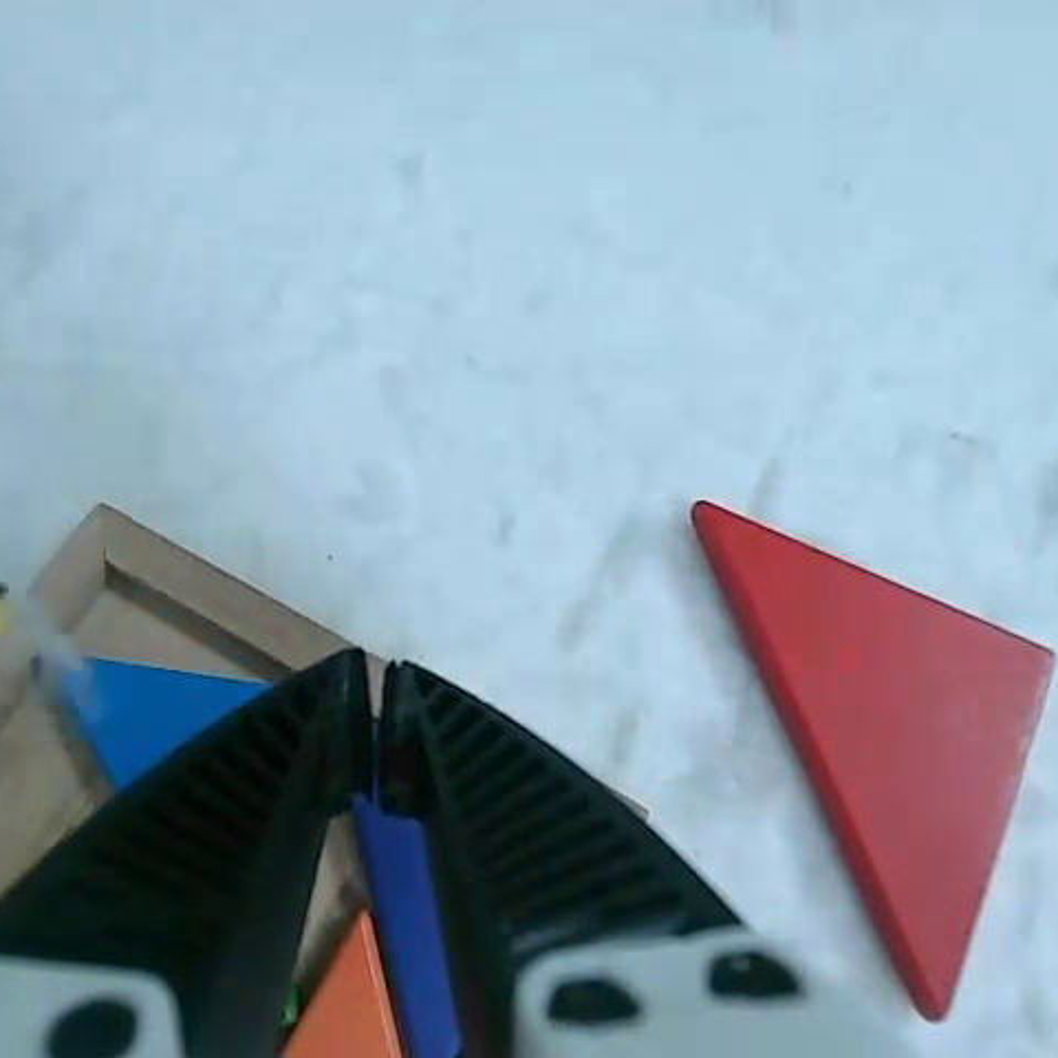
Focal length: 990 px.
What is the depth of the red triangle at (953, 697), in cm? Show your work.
Actual size ≈ 5.2 cm
Endpoints: (804, 767), (1052, 652)
Size in the image = √((1052 - 804)² + (767 - 652)²) = 273 px
Distance from the camera = focal length × actual size / size in the image = 990 × 5.2 / 273 = 18.9 cm
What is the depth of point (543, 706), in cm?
19.3
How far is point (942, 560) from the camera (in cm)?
20.4
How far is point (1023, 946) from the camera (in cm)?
17.5
